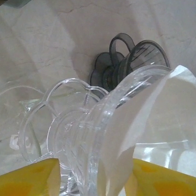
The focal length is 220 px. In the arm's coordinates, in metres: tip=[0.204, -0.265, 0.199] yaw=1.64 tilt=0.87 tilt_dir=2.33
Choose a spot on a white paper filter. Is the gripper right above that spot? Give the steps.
White paper filter: pixel (165, 115)
Going straight down, the gripper lands at: (92, 169)
Gap right in the picture ≈ 0.073 m
Gap up in the picture ≈ 0.019 m
Picture right, in the arm's axes = (cos(yaw), sin(yaw)) = (cos(1.64), sin(1.64)) = (-0.069, 0.998)
Picture up, in the arm's axes = (-sin(yaw), cos(yaw)) = (-0.998, -0.069)
Move = gap right · picture right + gap up · picture up = 0.073 · (-0.069, 0.998) + 0.019 · (-0.998, -0.069) = (-0.024, 0.072) m
New position = tip + move = (0.204, -0.265) + (-0.024, 0.072) = (0.180, -0.193) m
Distance to move = √((-0.024)² + 0.072²) = 0.076 m
Lined up (within 0.02 m)? 0.076 ≥ 0.02, so no
